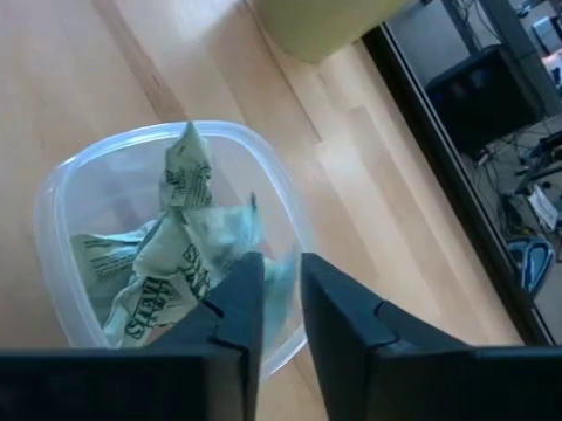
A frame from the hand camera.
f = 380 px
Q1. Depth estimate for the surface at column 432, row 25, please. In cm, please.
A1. Around 275.6cm.

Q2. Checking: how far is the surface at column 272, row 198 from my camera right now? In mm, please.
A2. 144mm from the camera.

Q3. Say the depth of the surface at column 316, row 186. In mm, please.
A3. 246mm.

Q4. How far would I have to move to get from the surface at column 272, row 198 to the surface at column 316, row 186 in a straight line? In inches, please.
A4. Close to 4.1in.

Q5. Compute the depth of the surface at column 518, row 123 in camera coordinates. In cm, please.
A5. Roughly 229.7cm from the viewpoint.

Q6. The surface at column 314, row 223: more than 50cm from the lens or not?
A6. no

